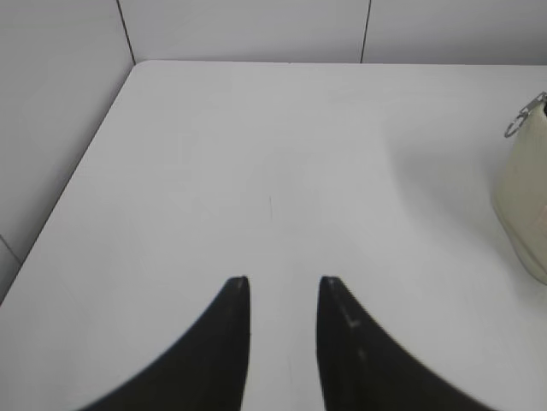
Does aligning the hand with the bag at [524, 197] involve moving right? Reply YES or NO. YES
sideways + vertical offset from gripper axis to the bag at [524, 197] right by 23.2 cm / down by 7.3 cm
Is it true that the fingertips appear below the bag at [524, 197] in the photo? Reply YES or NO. YES
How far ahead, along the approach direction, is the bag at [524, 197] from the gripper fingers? around 27.4 cm
